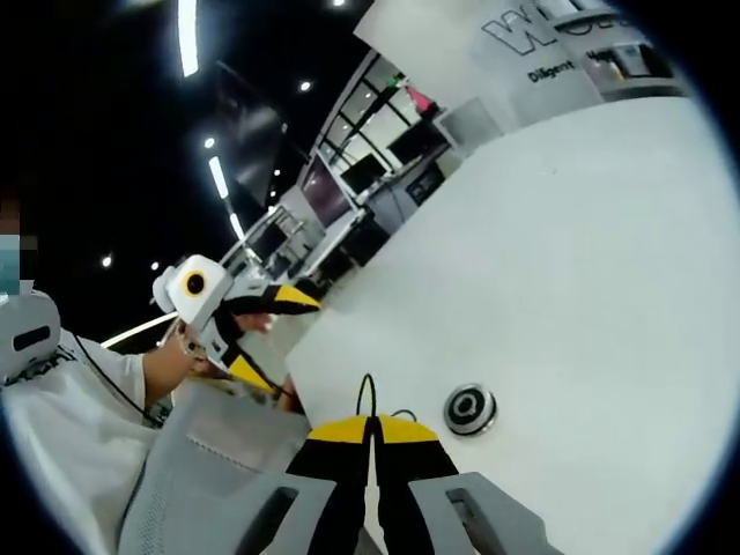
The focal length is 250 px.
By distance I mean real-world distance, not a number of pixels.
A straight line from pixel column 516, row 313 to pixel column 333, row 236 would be 63.1 cm long.
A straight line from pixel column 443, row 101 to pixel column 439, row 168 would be 75.2 cm long.
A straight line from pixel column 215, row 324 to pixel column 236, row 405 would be 14.1 cm long.
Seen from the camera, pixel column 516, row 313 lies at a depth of 21.5 cm.
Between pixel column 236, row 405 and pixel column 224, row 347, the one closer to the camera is pixel column 224, row 347.
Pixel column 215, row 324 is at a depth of 23.5 cm.
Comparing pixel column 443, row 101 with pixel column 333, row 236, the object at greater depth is pixel column 443, row 101.
